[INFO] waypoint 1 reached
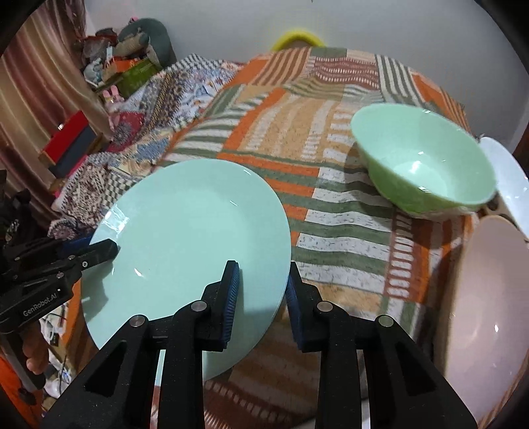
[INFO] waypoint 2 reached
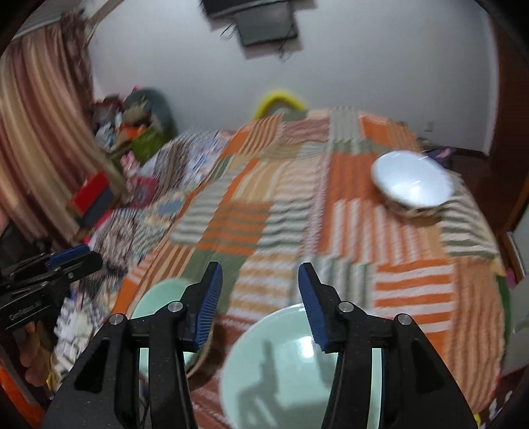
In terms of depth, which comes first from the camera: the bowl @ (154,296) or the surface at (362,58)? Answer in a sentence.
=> That's the bowl @ (154,296).
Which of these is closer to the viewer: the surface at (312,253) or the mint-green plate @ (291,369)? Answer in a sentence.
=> It's the mint-green plate @ (291,369).
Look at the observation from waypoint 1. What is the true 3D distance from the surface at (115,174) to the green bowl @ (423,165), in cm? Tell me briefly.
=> Close to 63.4 cm.
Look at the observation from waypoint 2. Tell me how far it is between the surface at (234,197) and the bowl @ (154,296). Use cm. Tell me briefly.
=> Straight line: 25.1 cm.
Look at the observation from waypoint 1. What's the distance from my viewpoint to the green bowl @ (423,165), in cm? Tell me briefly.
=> 15.2 cm from the camera.
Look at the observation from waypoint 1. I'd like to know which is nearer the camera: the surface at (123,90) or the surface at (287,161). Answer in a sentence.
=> The surface at (287,161) is nearer the lens.
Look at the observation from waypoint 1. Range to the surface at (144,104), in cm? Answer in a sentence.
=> It's roughly 61.5 cm from the lens.
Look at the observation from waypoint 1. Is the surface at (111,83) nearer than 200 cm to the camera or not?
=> yes
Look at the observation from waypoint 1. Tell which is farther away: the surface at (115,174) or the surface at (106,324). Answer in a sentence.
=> The surface at (115,174) is the farther one.
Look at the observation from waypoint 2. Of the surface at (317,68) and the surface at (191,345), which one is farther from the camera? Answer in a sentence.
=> It's the surface at (317,68).
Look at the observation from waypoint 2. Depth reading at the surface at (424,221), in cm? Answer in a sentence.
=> The depth is 24.1 cm.
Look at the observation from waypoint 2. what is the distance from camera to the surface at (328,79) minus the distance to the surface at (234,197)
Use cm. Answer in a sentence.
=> The surface at (328,79) is farther by 70.0 cm.
